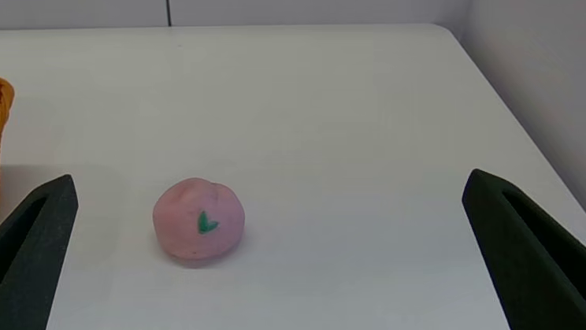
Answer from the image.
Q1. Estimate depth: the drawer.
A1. I'd need a view that shows the drawer, and this one doesn't.

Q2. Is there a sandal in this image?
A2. No.

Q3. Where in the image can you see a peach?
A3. x=198, y=219

